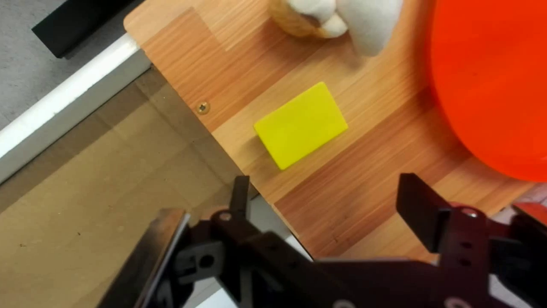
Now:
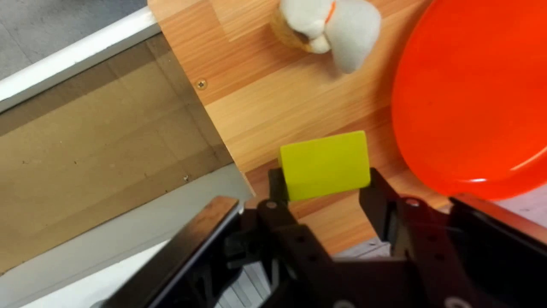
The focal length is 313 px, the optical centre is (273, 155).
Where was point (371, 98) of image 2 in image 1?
[404, 83]
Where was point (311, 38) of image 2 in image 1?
[322, 20]
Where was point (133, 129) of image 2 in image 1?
[136, 183]
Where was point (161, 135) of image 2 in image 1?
[169, 183]
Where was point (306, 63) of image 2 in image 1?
[319, 58]
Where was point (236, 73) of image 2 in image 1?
[241, 86]
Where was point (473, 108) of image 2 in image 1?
[528, 69]
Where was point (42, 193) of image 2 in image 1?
[47, 276]
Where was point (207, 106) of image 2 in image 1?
[215, 131]
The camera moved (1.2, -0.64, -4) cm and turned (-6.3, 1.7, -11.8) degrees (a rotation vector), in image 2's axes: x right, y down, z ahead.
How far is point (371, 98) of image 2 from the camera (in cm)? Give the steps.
Same point in image 1: (404, 83)
Lens distortion: small
Corrected for the turn = (404, 83) rotated by (6.3, -1.7, 11.8) degrees = (412, 75)
Parallax in x = 412 − 371 = 41 px
Pixels from centre = 412 − 273 = 139 px
Depth = (focal length × move right − pixels from centre × move ahead) / parallax = (313 × 1.2 − 139 × (-4)) / 41 = (375.6 − (-556)) / 41 = 931.6 / 41 = 22.7 cm
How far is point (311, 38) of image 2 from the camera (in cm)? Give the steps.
Same point in image 1: (322, 20)
Lens distortion: small
Corrected for the turn = (322, 20) rotated by (6.3, -1.7, 11.8) degrees = (346, -9)
Parallax in y = -9 − 38 = -47 px
Pixels from centre = -9 − 155 = -164 px
Depth = (focal length × move down − pixels from centre × move ahead) / parallax = (313 × (-0.64) − (-164) × (-4)) / (-47) = (-200.32 − 656) / (-47) = -856.32 / (-47) = 18.2 cm
